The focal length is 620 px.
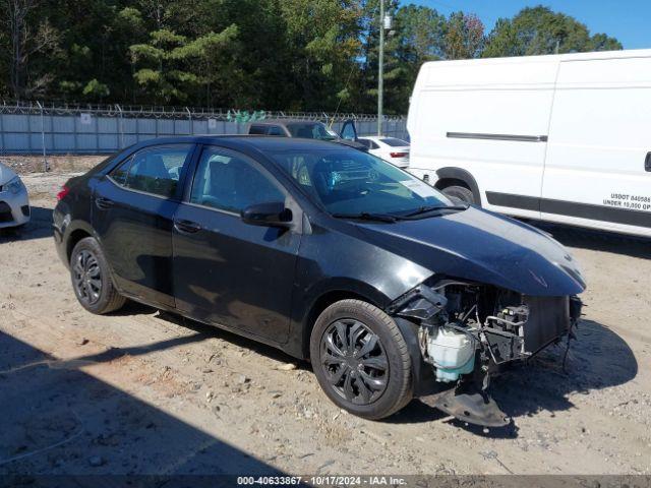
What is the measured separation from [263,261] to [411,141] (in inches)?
257

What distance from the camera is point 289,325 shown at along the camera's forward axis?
3.95 meters

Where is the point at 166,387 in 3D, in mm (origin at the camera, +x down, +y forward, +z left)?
(942, 4027, 1042)

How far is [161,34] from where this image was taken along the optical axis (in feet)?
137

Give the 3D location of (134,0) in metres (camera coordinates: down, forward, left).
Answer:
(-17.35, 43.81, 13.59)

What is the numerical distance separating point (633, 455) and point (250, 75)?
48.1 m

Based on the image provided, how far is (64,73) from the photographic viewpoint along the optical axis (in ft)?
125

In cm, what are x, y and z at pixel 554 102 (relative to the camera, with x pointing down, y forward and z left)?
(-191, 830, -309)

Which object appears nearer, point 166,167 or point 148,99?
point 166,167

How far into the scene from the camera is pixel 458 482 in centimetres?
310

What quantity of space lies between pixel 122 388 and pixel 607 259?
21.9 feet

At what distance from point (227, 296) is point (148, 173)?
144 centimetres

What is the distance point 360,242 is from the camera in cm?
368

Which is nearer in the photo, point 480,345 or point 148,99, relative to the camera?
point 480,345

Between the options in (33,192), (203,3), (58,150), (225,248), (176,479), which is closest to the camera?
(176,479)

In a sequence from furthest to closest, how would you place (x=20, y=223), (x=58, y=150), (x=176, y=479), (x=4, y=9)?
1. (x=4, y=9)
2. (x=58, y=150)
3. (x=20, y=223)
4. (x=176, y=479)

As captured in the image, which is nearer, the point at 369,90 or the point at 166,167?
the point at 166,167

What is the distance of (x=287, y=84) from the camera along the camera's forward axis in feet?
177

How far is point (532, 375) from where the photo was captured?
4371mm

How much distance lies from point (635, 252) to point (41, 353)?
776cm

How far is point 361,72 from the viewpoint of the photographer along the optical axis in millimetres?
61562

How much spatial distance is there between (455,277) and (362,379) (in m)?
0.81

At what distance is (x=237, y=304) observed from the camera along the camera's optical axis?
419 centimetres
